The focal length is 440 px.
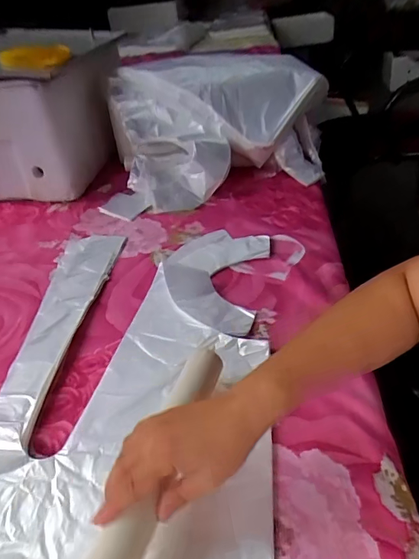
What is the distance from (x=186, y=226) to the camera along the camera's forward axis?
0.792 metres

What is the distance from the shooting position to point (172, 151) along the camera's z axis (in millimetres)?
908

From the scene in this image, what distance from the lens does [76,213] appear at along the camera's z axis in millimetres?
843

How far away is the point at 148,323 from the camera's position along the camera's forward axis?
0.578 m

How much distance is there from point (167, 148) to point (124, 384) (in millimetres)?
568

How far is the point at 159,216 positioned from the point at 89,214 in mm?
140

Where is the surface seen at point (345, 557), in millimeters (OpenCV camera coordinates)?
(110, 224, 355)

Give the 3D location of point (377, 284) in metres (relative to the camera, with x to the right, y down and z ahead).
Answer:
(0.158, 0.005, 0.414)

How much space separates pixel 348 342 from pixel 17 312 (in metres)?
0.465

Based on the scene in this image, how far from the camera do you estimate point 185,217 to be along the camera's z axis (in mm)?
812

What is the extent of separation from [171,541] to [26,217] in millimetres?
680

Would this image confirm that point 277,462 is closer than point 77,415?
Yes

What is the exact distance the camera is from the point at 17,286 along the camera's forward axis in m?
0.672

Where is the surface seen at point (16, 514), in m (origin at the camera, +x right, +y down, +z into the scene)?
(-0.176, 0.214, 0.401)

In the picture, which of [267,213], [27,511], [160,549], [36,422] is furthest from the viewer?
[267,213]

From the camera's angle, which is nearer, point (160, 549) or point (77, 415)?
point (160, 549)

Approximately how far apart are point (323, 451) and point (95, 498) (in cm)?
22.1

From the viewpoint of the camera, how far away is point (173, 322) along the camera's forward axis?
0.576m

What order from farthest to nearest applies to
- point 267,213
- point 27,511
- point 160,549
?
point 267,213 > point 27,511 > point 160,549

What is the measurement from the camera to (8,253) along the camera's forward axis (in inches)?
30.02

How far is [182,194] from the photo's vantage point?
82.5 centimetres

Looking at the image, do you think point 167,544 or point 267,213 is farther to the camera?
point 267,213

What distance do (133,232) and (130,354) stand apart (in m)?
0.296
